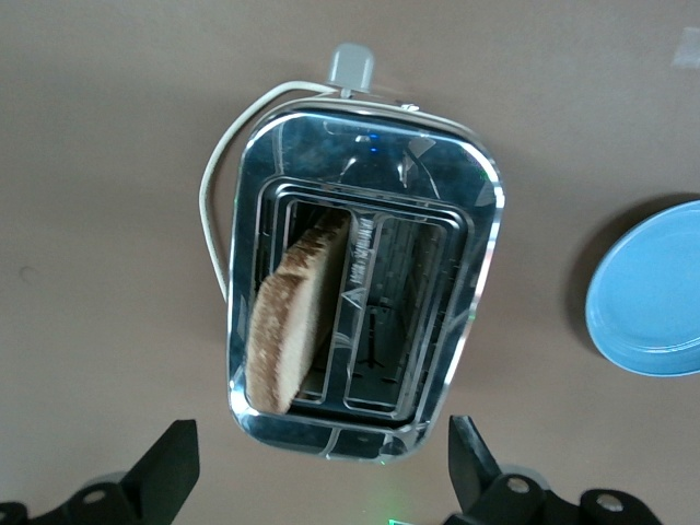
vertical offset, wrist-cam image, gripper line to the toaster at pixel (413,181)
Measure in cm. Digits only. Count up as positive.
+10.2
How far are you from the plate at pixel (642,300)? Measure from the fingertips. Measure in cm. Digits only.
41.8
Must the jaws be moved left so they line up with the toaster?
no
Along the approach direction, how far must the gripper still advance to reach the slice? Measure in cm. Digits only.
6.6
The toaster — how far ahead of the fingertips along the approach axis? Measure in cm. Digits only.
7.0
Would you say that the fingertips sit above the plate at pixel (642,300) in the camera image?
no
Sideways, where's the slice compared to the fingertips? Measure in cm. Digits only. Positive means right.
-2.3
